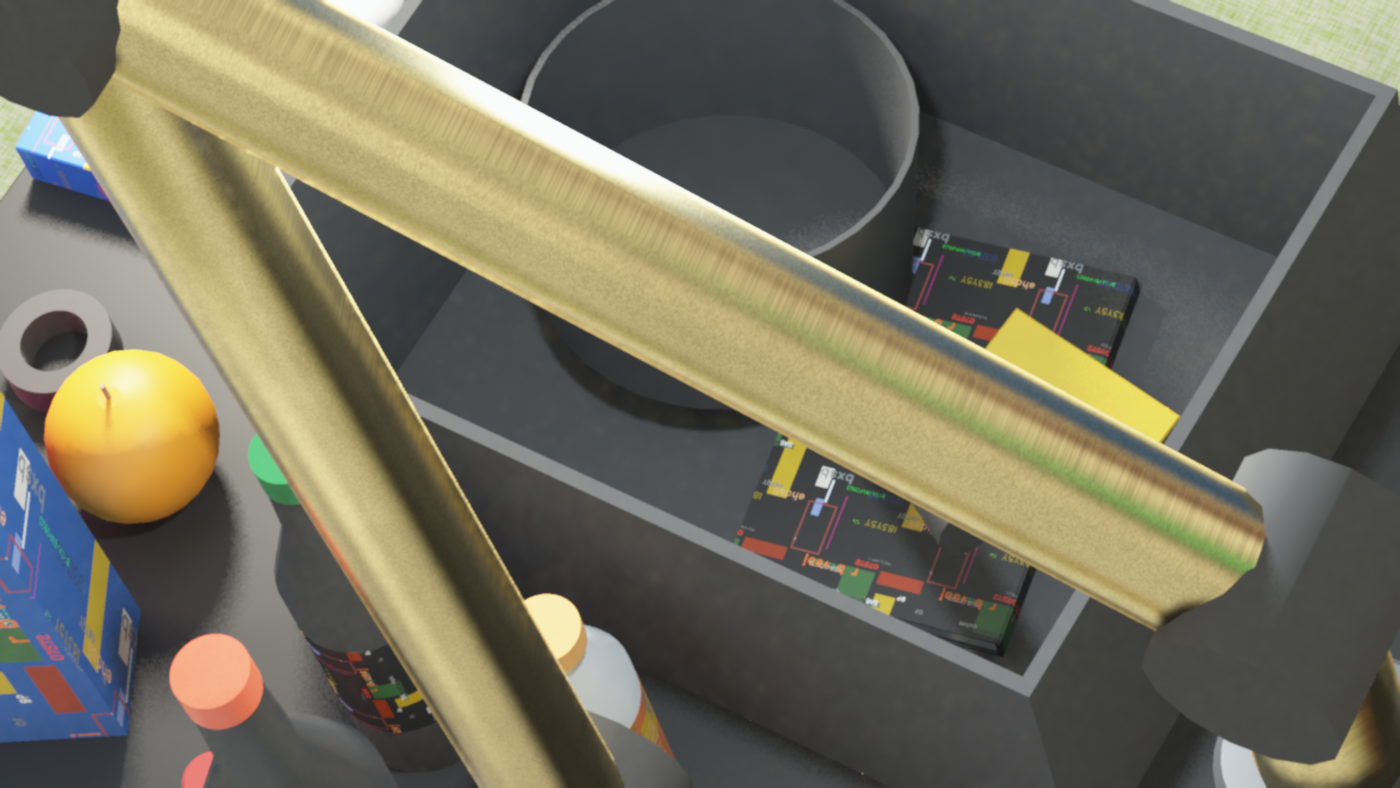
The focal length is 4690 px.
In this picture, how far from the camera is the point at x=392, y=469? Report lengths in feet. Roughly is fine. Leave out the unit.
Answer:
5
Estimate depth: the point at x=654, y=304. Report lengths in feet. Roughly is fine. Leave out the unit.
Answer:
4
depth of the point at x=727, y=642
Report lengths in feet. Roughly is fine. Leave out the unit.
Answer:
6
